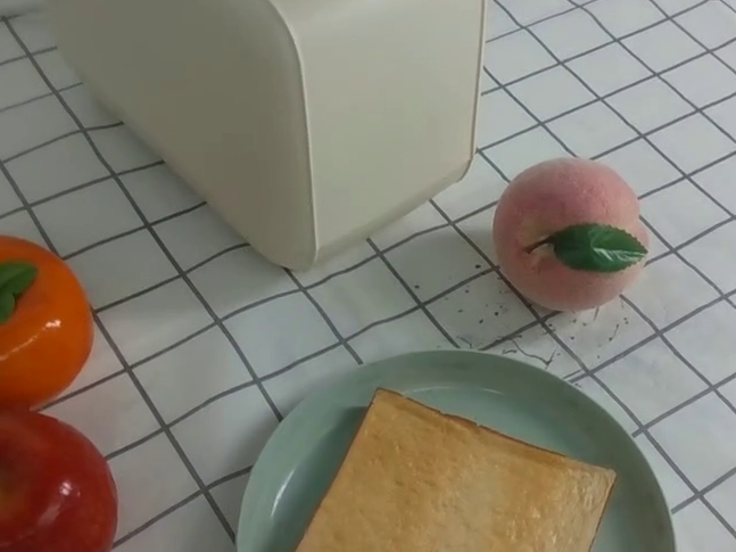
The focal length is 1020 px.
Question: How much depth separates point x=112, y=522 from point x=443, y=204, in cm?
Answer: 17.6 cm

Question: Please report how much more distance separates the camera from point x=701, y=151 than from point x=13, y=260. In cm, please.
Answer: 18.8 cm

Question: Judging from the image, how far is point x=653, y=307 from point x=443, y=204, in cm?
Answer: 13.0 cm

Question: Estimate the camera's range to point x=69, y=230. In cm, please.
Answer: 54.6 cm

